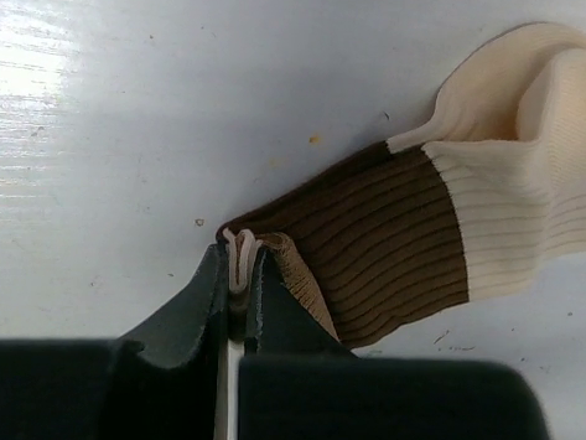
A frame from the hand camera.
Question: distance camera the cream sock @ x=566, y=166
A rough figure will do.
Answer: 15 cm

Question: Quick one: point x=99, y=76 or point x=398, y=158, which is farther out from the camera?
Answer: point x=398, y=158

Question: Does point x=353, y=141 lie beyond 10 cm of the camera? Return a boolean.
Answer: true

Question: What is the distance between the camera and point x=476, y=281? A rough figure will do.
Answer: 18 cm

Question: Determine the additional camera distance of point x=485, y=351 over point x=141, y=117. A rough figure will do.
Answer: 10 cm

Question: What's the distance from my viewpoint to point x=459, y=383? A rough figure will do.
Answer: 3 cm

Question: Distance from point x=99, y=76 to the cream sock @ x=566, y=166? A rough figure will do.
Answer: 14 cm

